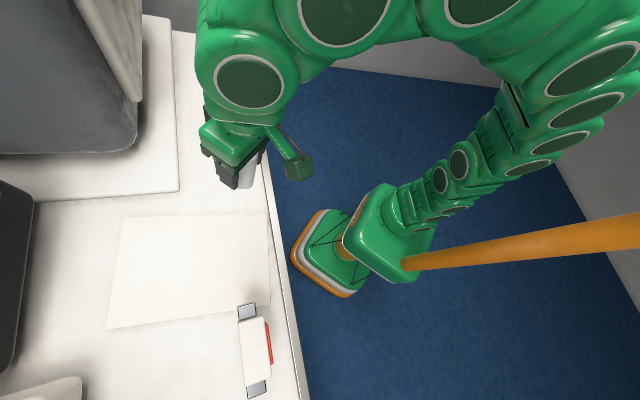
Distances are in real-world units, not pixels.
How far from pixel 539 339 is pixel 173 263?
9.441 feet

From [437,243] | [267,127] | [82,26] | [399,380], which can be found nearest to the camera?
[267,127]

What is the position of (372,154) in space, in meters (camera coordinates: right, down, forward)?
(0.479, -0.415, 2.110)

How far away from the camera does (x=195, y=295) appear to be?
1.907 ft

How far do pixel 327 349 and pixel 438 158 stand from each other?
6.672 feet

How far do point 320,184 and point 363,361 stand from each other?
1.234 meters

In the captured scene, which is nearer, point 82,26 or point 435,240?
point 82,26

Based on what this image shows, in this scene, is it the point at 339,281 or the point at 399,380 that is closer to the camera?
the point at 339,281

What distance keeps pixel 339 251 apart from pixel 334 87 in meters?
1.685

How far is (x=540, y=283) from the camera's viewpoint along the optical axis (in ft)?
7.374

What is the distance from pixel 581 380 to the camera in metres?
2.001

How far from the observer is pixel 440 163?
55.2 centimetres

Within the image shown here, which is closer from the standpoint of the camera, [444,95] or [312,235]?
[312,235]

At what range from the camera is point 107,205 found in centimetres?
59.2

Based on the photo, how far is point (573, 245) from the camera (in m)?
0.396

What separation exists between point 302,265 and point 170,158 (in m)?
0.943

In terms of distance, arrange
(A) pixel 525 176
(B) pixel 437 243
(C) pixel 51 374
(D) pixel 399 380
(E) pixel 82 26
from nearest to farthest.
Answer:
(E) pixel 82 26 → (C) pixel 51 374 → (D) pixel 399 380 → (B) pixel 437 243 → (A) pixel 525 176

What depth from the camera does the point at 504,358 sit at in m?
1.825

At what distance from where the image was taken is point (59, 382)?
42.2cm

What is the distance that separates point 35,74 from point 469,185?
79.0cm

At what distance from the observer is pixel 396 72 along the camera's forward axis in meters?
2.615

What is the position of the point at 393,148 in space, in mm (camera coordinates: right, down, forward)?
(707, -495, 2225)

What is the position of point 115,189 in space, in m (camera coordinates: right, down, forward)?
(-0.528, -0.027, 0.597)
